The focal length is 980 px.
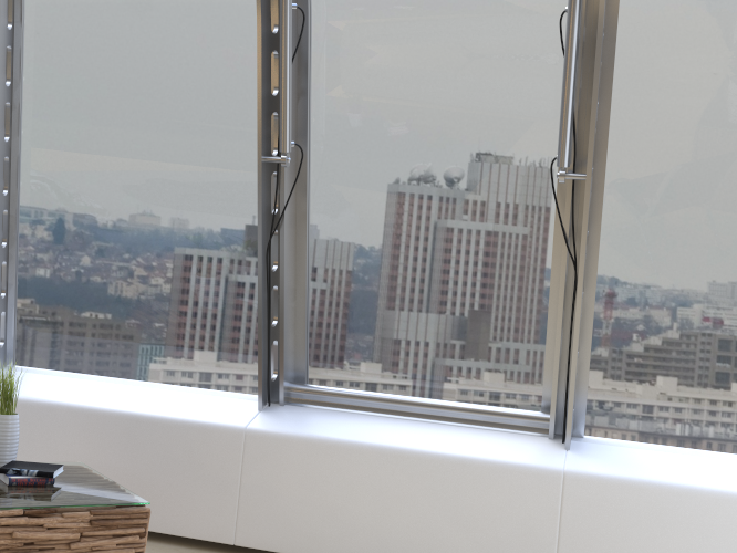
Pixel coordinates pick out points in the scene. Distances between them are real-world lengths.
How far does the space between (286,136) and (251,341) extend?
1.22m

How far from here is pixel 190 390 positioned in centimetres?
535

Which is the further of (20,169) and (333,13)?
(20,169)

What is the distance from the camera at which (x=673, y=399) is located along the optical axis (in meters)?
4.80

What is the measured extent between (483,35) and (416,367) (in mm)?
1699

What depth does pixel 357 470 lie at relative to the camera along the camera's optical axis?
468 centimetres

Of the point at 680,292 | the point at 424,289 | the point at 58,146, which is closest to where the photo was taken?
the point at 680,292

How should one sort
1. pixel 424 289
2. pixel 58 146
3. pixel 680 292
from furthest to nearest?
1. pixel 58 146
2. pixel 424 289
3. pixel 680 292

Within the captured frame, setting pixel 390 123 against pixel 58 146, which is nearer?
pixel 390 123

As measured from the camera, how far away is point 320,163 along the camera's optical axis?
4973mm

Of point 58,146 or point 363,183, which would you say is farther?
point 58,146

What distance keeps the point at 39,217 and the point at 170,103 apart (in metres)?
1.06

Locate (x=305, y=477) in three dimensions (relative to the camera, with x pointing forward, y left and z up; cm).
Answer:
(474, 30, -97)

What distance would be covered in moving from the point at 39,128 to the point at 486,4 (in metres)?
2.51

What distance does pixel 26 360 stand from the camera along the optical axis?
18.7 feet

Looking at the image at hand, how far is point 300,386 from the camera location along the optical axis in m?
5.12

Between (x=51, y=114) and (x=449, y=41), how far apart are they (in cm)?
221

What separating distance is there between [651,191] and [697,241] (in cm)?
32

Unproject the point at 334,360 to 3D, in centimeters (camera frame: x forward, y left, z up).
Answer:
(521, 18, -44)

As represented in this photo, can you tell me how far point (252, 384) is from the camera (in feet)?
17.6

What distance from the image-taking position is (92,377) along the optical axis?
555 cm

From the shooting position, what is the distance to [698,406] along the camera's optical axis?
4.77 m

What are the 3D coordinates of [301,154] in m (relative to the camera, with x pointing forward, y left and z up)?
(4.94, 0.34, 0.62)
